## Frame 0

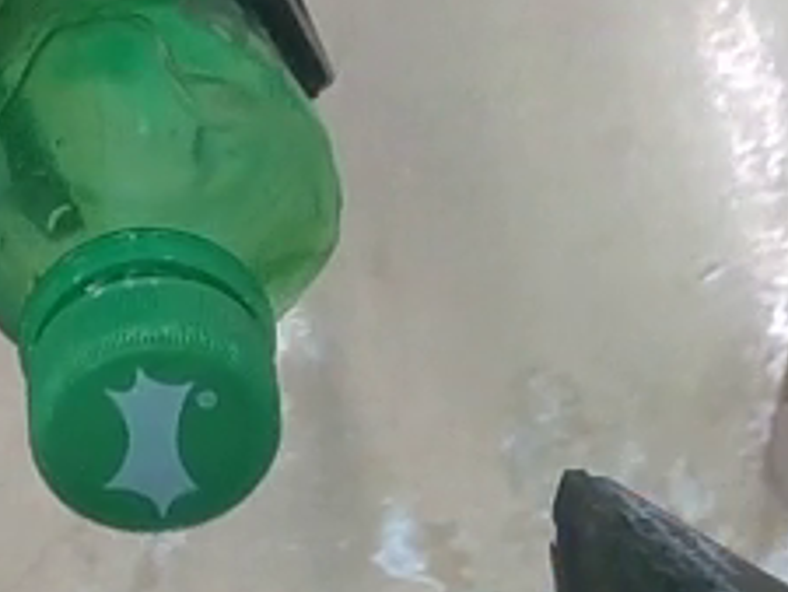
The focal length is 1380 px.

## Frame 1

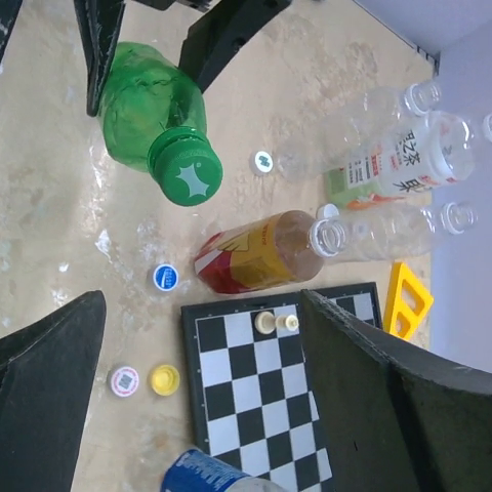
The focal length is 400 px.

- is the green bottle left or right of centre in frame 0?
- left
